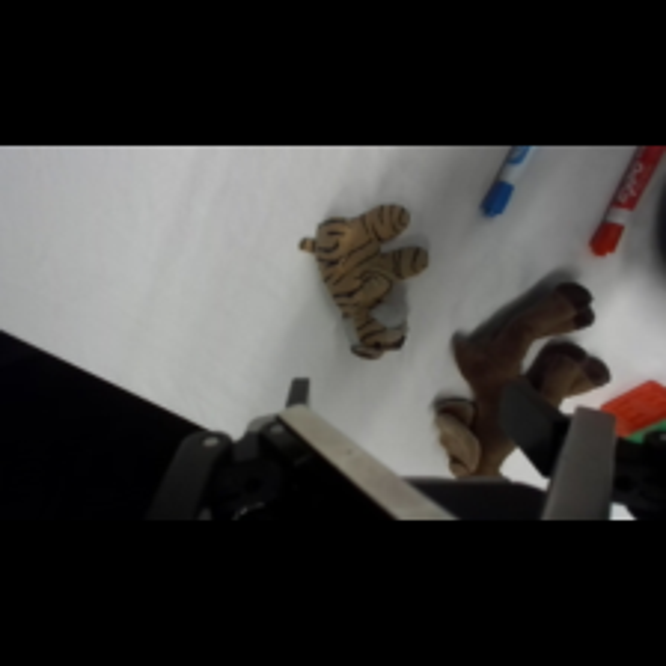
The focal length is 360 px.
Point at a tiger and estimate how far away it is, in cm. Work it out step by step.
Pixel: (355, 269)
Opposite edges: (333, 299), (426, 253)
Apparent size = sqrt((426 - 333)^2 + (299 - 253)^2) = 104 px
Actual size: about 9.4 cm
Distance from the camera = focal length * actual size / apparent size = 360 * 9.4 / 104 = 32.5 cm
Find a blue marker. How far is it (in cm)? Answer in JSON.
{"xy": [500, 194], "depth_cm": 31.6}
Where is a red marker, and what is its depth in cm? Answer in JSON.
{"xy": [608, 239], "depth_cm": 31.6}
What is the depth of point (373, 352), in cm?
33.3
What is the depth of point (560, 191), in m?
0.323
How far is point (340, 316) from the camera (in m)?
0.377
